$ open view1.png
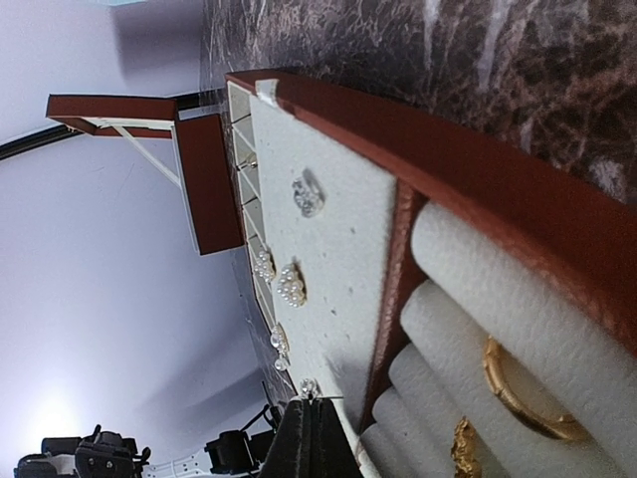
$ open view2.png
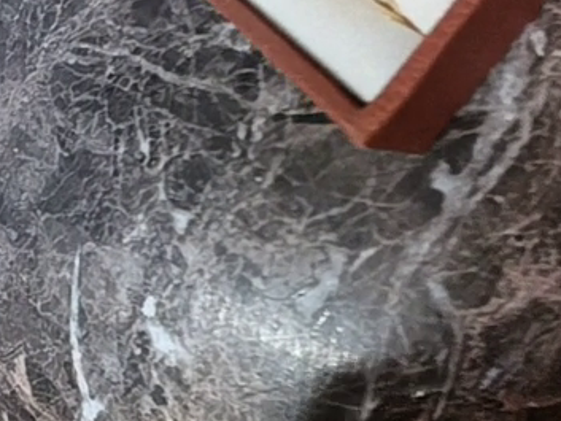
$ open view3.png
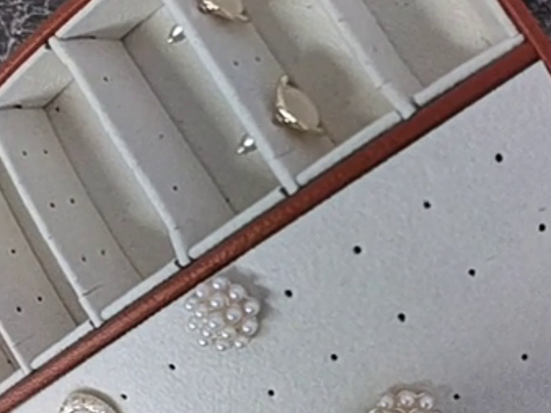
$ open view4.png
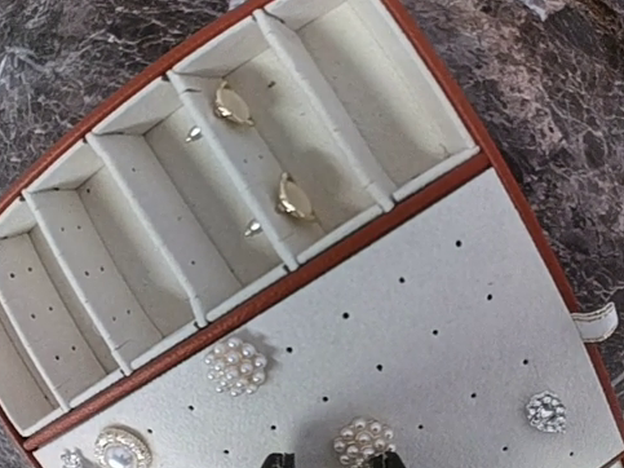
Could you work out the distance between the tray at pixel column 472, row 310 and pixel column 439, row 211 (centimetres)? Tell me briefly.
I'd say 2.3 cm.
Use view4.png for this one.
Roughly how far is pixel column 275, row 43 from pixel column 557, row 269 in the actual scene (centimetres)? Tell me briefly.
Roughly 8.2 cm.
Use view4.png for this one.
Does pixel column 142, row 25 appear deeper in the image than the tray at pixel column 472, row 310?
yes
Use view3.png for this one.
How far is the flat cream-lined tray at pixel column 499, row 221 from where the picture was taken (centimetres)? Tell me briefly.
8.8 cm or so.
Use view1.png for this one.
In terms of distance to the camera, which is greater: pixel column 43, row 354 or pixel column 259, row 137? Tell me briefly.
I'd go with pixel column 43, row 354.
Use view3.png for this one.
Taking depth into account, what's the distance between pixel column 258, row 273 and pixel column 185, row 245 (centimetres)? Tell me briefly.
roughly 1.5 cm
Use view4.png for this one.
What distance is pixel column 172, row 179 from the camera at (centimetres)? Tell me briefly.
It's roughly 11.4 cm from the lens.
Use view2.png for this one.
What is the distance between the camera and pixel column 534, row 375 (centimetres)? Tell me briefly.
Roughly 8.0 cm from the viewpoint.
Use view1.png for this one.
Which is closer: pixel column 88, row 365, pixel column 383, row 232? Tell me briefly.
The nearer one is pixel column 383, row 232.
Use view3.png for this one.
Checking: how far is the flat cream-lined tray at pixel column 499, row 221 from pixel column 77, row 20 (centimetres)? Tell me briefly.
Just about 8.9 cm.
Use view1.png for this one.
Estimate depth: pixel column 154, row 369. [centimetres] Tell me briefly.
Estimated at 73.8 cm.
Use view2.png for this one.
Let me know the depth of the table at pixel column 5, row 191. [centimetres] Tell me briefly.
The camera is 16.8 cm from the table at pixel column 5, row 191.
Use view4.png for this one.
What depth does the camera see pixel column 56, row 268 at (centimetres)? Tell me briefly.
Its depth is about 11.8 cm.
